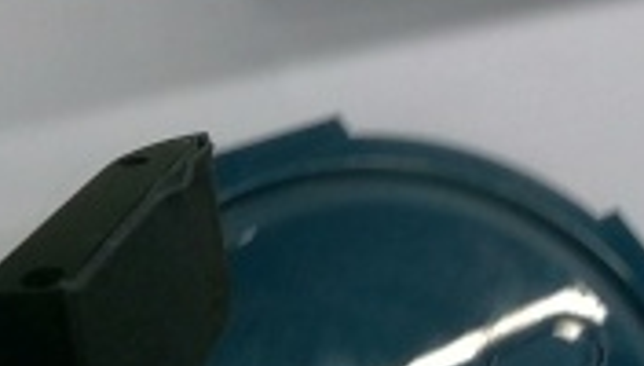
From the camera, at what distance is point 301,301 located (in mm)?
164

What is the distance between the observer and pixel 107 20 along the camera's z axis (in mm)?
300

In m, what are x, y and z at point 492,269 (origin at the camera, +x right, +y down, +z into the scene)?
(0.038, 0.019, 0.174)

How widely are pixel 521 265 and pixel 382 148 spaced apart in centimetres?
4.3

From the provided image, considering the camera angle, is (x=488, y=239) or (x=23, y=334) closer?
(x=23, y=334)

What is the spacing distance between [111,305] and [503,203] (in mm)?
123

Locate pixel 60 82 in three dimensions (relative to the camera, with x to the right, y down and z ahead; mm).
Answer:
(-85, -33, 279)

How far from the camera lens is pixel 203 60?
293 millimetres

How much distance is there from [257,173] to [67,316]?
109mm

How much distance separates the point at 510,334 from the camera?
165 millimetres

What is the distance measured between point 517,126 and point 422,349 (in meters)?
0.154

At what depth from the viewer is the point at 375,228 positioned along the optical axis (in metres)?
0.177

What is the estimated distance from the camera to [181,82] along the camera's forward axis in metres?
0.286

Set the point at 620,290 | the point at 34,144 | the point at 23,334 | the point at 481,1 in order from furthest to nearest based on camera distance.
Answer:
the point at 481,1, the point at 34,144, the point at 620,290, the point at 23,334

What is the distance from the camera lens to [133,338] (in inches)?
3.30

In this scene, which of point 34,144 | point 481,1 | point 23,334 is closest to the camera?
point 23,334

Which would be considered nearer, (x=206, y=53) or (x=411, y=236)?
(x=411, y=236)

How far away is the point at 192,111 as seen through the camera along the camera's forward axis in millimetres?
279

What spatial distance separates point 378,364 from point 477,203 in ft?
0.160

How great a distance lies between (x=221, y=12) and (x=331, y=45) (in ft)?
0.140

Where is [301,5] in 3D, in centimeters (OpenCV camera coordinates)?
(-0.7, -6.9, 31.8)

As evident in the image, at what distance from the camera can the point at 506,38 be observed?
1.059 ft
